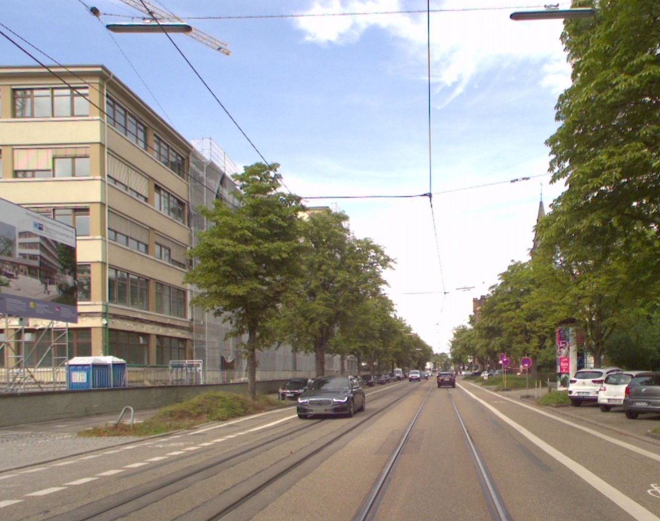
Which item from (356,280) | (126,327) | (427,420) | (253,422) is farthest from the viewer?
(126,327)

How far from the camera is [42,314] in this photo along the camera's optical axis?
64.9 ft

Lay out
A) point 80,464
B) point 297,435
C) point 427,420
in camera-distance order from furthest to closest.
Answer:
point 427,420 → point 297,435 → point 80,464

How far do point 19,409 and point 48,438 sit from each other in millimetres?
3451

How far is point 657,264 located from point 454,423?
8.50 meters

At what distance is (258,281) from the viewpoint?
1056 inches

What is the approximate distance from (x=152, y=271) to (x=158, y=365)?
953cm

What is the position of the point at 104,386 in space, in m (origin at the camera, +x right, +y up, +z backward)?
(-9.16, -5.27, -23.34)

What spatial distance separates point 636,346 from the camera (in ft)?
95.6

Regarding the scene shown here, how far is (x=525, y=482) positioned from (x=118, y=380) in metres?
21.5

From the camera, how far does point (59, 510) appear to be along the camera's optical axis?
20.7 ft

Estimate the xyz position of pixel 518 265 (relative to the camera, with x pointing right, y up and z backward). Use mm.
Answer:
(15915, -226, -43222)

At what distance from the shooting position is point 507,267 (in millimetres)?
43698

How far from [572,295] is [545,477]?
19.5m

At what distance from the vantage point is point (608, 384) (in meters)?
16.9

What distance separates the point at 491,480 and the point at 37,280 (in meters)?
17.8

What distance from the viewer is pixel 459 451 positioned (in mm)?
9230

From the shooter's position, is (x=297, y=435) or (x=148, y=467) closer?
(x=148, y=467)

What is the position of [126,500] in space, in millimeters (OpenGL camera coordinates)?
(-2518, -2959, -6695)

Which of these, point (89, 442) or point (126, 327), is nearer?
point (89, 442)

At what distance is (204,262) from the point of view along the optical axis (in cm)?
2602

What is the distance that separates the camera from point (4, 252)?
1865cm
